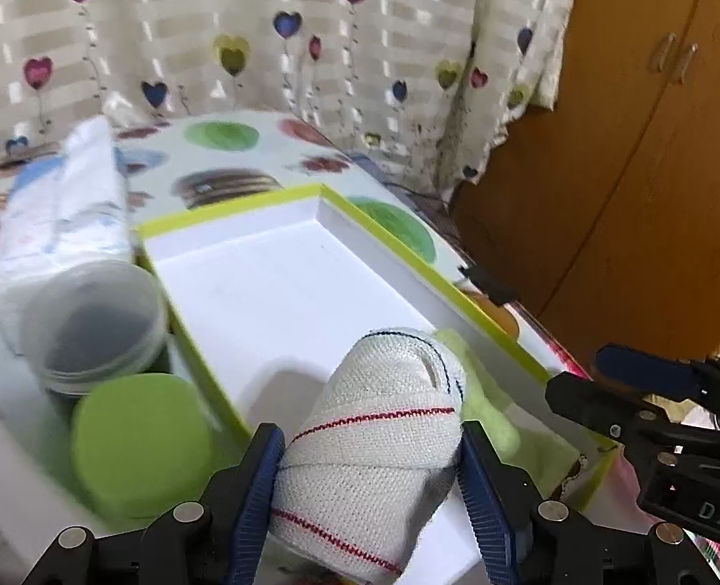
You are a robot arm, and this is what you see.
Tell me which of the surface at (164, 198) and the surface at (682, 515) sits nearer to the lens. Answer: The surface at (682, 515).
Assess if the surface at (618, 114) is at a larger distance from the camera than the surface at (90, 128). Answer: Yes.
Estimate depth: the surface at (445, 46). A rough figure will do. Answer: 30 in.
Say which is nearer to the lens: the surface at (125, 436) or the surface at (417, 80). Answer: The surface at (125, 436).
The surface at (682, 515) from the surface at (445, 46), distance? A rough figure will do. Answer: 36 in.
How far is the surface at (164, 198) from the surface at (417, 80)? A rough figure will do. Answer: 26 in.
